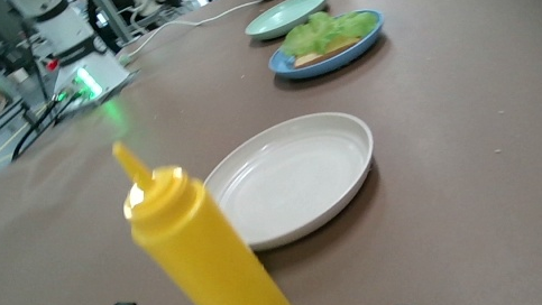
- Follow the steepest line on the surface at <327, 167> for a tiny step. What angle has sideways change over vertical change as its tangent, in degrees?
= 88
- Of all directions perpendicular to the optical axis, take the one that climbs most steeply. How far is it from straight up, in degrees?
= 28
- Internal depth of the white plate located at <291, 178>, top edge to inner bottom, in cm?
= 2
